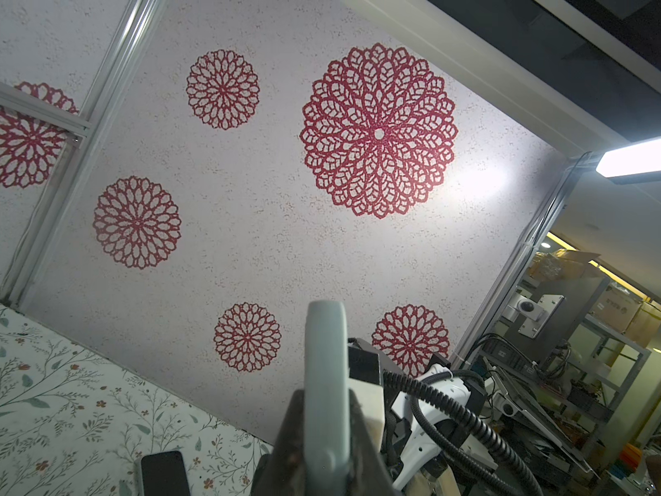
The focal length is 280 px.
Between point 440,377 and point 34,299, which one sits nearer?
point 440,377

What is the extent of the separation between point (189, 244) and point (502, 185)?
790 millimetres

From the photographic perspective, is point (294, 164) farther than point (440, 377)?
Yes

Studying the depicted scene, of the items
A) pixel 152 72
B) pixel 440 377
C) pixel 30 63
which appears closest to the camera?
pixel 440 377

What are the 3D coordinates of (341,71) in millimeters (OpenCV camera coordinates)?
(23, -393, 660)

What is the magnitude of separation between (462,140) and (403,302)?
1.321 feet

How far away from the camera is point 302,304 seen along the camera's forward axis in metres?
0.703

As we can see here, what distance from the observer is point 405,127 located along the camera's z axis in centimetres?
67.9

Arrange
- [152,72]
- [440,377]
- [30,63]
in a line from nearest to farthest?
[440,377]
[30,63]
[152,72]

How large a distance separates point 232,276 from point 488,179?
26.64 inches

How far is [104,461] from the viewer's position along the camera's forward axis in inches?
17.44

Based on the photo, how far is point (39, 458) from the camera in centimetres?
40.0

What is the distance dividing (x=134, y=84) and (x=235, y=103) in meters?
0.233

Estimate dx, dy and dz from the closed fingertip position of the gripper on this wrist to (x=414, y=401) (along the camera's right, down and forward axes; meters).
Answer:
(0.109, 0.132, 0.261)

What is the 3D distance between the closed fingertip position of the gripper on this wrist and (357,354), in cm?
8.4

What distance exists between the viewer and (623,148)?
55.9 centimetres

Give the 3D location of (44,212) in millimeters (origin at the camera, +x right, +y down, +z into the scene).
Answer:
(-657, -77, 618)

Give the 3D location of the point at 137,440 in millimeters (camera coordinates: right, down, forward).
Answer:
(-353, 330, 500)

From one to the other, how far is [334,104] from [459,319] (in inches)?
23.46

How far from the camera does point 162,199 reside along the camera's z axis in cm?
66.0

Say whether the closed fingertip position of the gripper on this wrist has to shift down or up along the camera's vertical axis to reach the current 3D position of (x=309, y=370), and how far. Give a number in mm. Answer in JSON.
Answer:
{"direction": "up", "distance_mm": 21}

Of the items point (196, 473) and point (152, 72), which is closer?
point (196, 473)

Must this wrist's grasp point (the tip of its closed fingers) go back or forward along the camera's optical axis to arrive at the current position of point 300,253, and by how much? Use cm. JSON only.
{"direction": "forward", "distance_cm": 59.7}

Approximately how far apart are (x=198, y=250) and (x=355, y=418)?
2.255 feet

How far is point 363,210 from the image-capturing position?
691 millimetres

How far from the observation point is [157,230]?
66.6cm

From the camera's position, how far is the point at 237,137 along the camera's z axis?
658mm
